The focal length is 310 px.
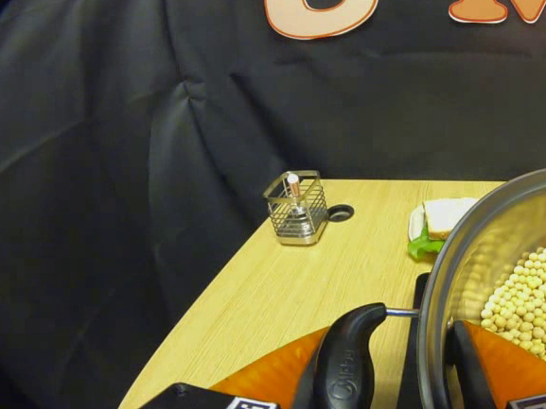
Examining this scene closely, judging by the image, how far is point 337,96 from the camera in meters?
0.65

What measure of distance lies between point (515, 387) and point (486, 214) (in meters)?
0.11

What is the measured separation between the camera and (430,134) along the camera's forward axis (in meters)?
0.58

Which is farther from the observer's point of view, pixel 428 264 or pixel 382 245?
pixel 382 245

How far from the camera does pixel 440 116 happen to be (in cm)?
54.3

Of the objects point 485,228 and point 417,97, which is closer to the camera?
point 485,228

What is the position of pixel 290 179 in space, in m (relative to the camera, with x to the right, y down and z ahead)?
(0.026, -0.044, 0.479)

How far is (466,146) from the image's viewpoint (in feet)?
1.79

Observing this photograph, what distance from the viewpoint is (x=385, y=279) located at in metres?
0.39

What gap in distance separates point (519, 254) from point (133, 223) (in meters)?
0.72

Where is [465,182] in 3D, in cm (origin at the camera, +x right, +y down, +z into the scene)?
(41.6, -5.4, 56.3)

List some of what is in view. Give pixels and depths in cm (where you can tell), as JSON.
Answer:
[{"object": "black induction cooktop", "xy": [406, 403]}, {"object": "black loop handle", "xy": [351, 380], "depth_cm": 8.7}, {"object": "sandwich", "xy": [442, 220], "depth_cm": 40.1}, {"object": "wire basket", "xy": [297, 209]}]

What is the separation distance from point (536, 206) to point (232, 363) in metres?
0.36

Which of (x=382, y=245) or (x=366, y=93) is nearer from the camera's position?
(x=382, y=245)

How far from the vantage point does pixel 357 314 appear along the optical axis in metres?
0.12

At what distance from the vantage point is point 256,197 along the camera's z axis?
88.5 cm

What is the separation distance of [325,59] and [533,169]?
563 millimetres

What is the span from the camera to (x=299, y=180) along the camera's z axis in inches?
20.51
